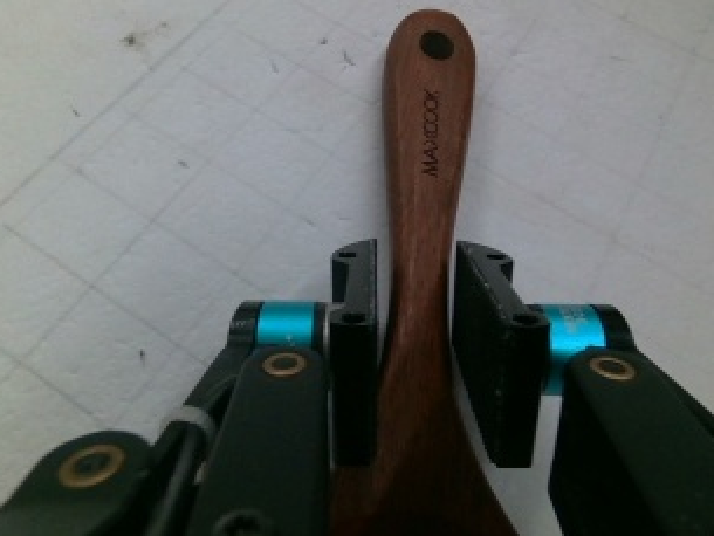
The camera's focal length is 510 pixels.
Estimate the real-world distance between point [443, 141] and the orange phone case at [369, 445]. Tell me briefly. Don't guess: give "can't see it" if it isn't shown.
can't see it
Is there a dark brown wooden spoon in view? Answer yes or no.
yes
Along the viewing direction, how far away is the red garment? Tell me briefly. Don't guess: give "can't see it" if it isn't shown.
can't see it
